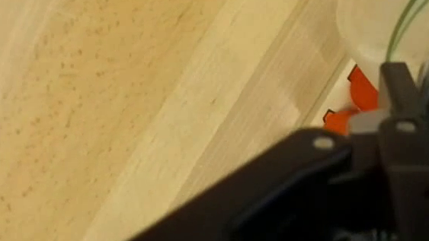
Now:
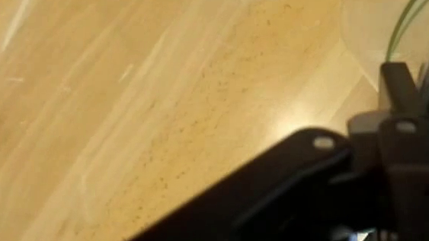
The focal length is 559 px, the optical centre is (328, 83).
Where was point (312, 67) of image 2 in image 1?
[193, 38]
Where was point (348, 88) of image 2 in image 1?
[250, 67]
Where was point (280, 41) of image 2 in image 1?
[140, 4]
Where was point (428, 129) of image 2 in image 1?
on the gripper
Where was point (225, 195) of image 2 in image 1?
on the gripper
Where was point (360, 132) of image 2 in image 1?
on the gripper
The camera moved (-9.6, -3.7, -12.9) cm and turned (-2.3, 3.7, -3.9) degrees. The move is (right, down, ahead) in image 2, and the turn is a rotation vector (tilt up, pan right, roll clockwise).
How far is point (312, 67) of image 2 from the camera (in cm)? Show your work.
Match in image 1: (193, 38)
Lens distortion: small
Corrected for the turn = (193, 38) rotated by (2.3, -3.7, 3.9) degrees = (158, 4)
Parallax in x = 158 − 312 = -154 px
Pixels from centre = 158 − 328 = -170 px
Depth = (focal length × move right − pixels from centre × move ahead) / parallax = (559 × (-9.6) − (-170) × (-12.9)) / (-154) = (-5366.4 − 2193) / (-154) = -7559.4 / (-154) = 49.1 cm
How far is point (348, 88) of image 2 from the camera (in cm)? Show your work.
Match in image 1: (250, 67)
Lens distortion: small
Corrected for the turn = (250, 67) rotated by (2.3, -3.7, 3.9) degrees = (215, 38)
Parallax in x = 215 − 348 = -133 px
Pixels from centre = 215 − 328 = -113 px
Depth = (focal length × move right − pixels from centre × move ahead) / parallax = (559 × (-9.6) − (-113) × (-12.9)) / (-133) = (-5366.4 − 1457.7) / (-133) = -6824.1 / (-133) = 51.3 cm
